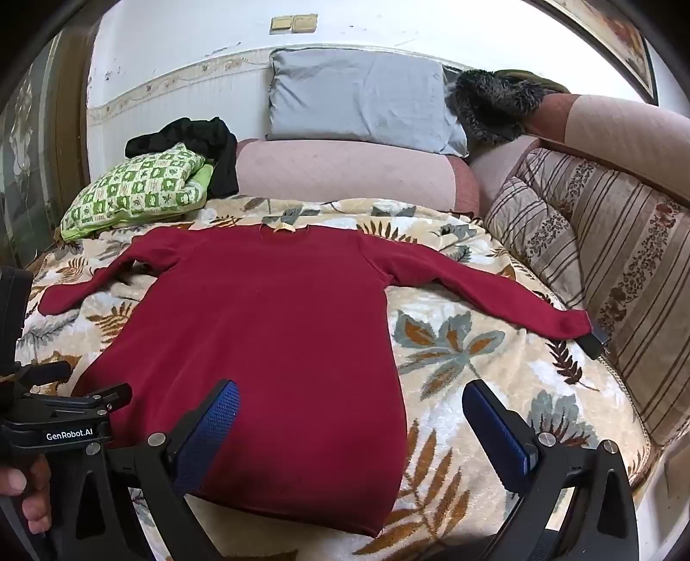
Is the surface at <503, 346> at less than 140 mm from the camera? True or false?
False

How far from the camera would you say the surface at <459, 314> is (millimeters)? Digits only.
357

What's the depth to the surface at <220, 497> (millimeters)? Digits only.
144

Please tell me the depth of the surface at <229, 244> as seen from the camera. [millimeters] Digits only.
464

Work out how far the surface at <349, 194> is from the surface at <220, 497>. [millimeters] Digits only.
680

